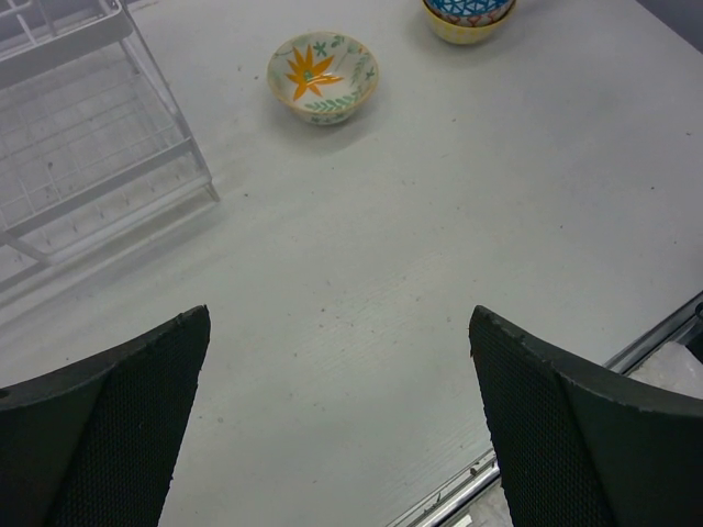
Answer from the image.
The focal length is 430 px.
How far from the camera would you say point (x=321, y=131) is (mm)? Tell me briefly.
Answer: The camera is 500 millimetres from point (x=321, y=131).
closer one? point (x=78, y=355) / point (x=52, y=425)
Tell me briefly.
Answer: point (x=52, y=425)
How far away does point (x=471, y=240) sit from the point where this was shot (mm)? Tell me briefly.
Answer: It's 451 millimetres away.
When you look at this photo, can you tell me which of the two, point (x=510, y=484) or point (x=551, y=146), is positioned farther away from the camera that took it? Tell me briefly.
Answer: The farther one is point (x=551, y=146).
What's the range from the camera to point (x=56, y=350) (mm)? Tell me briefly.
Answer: 396 millimetres, roughly.
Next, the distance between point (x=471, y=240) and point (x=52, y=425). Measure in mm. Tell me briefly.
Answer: Somewhere around 420 millimetres.
